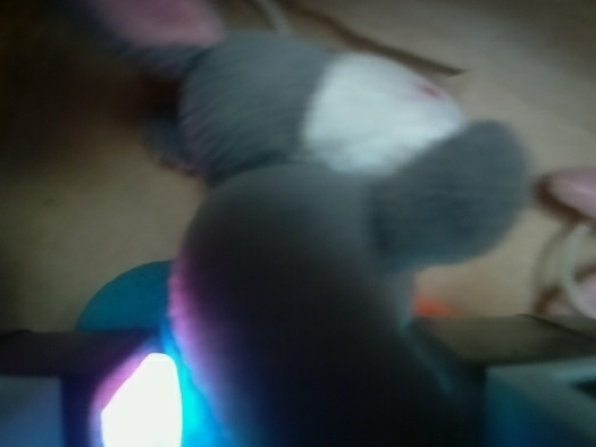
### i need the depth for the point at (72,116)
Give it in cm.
roughly 7.8 centimeters

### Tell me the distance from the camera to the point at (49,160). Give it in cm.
roughly 7.8 centimeters

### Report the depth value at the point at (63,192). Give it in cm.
roughly 7.9 centimeters

